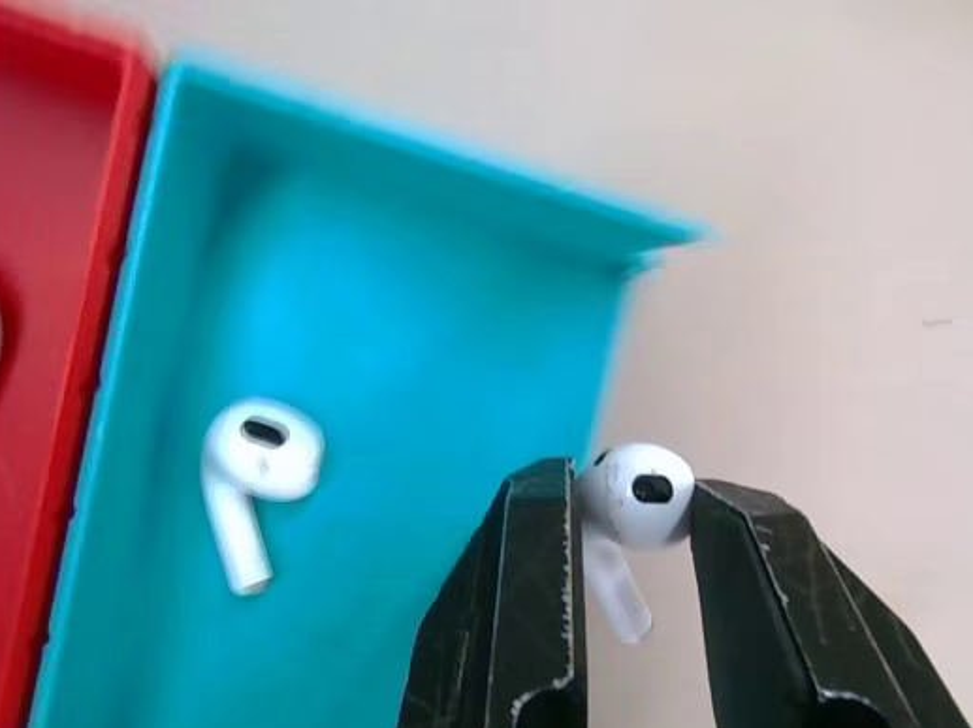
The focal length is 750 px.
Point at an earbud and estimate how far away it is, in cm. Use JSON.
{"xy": [262, 450], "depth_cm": 11.8}
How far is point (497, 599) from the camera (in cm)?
6.7
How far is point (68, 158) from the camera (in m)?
0.110
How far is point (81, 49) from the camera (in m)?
0.096
